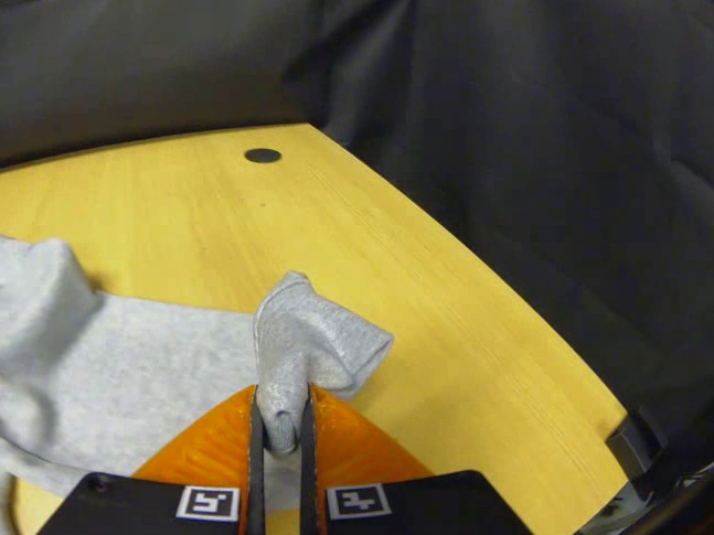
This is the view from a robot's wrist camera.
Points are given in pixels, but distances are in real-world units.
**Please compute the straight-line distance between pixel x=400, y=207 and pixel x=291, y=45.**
approx. 45.5 cm

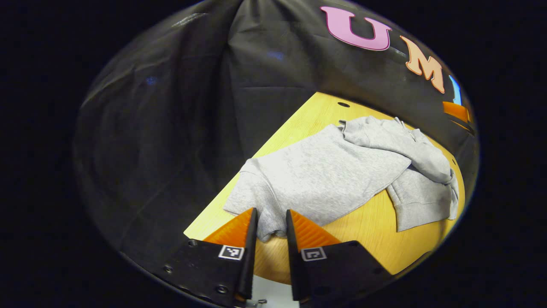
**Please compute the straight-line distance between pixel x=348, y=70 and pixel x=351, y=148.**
approx. 44.2 cm

